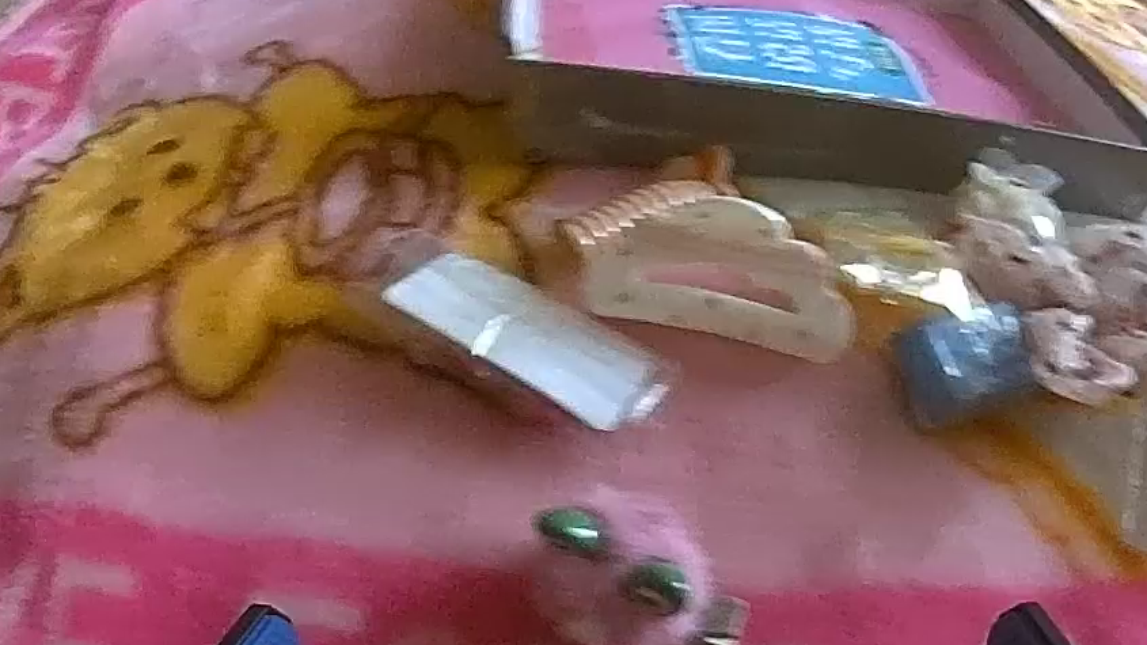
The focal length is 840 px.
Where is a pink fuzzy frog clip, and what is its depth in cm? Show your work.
Location: (622, 579)
Endpoints: (530, 593), (708, 562)
Apparent size = √((708 - 530)² + (593 - 562)²) = 181 px
Physical size ≈ 3.9 cm
Distance from the camera = focal length × physical size / apparent size = 840 × 3.9 / 181 = 18.1 cm
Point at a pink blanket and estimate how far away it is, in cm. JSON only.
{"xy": [48, 395], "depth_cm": 20.1}
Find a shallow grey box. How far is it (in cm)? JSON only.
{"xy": [584, 113], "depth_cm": 28.2}
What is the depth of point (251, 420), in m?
0.21
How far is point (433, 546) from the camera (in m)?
0.20
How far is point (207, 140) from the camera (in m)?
0.28
